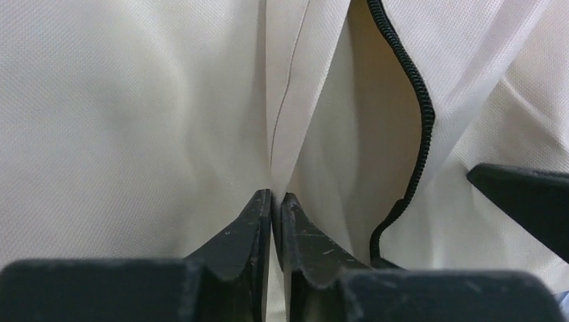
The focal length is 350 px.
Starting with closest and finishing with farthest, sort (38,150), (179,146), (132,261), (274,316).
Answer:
(132,261) → (38,150) → (179,146) → (274,316)

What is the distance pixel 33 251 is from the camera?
100mm

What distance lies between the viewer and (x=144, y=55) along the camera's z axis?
0.377 ft

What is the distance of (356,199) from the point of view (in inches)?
6.92

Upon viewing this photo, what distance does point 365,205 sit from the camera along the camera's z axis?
178mm

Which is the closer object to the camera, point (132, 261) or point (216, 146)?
point (132, 261)

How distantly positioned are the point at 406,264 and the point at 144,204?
0.146 m

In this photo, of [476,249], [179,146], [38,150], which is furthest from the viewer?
[476,249]

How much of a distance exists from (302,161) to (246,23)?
0.208ft

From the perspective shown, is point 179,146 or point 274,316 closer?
point 179,146

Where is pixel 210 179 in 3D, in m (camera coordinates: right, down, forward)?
(-0.030, 0.008, 0.138)

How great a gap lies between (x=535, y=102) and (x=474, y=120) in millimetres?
37

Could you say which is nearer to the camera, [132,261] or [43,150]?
[132,261]

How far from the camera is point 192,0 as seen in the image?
0.120 meters

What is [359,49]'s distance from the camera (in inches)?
6.47

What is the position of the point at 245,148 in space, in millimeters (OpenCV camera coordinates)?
(-17, -5, 145)

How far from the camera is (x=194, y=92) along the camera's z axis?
12.9 cm

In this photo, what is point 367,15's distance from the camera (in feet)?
0.527

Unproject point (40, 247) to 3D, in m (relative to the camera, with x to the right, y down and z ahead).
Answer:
(-0.074, 0.026, 0.101)

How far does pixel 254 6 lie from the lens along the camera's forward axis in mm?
136

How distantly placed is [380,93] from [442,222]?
0.087 m

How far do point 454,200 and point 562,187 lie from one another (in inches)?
2.66
